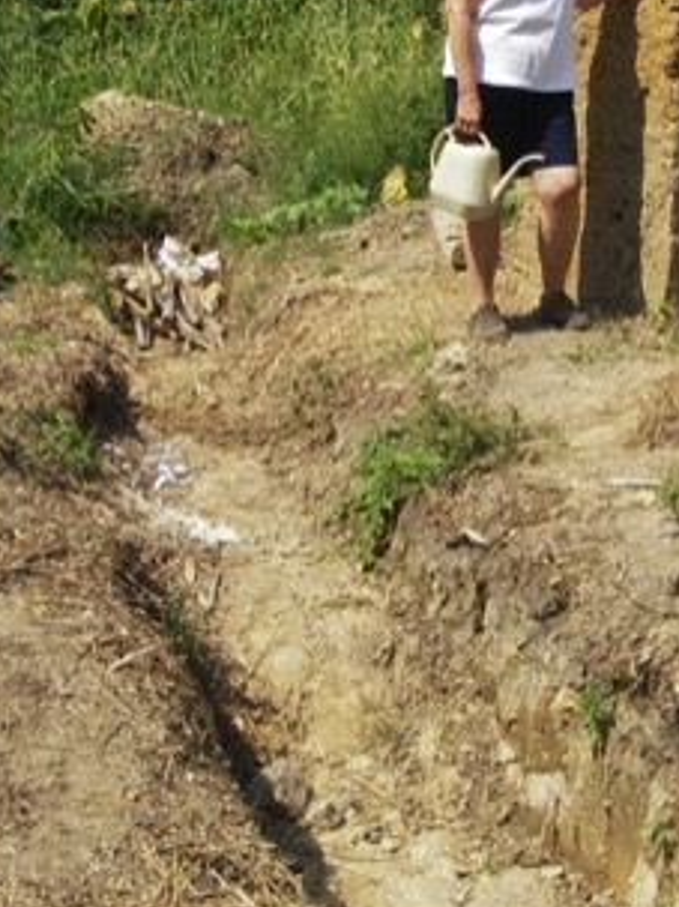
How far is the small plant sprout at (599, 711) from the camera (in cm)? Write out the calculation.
Endpoints: (597, 680), (600, 752)
Actual size ≈ 16.4 cm
Size in the image = sqrt((600 - 597)^2 + (752 - 680)^2) = 72 px
Focal length ≈ 2070 px
Distance from the camera = focal length * actual size / size in the image = 2070 * 16.4 / 72 = 471.5 cm
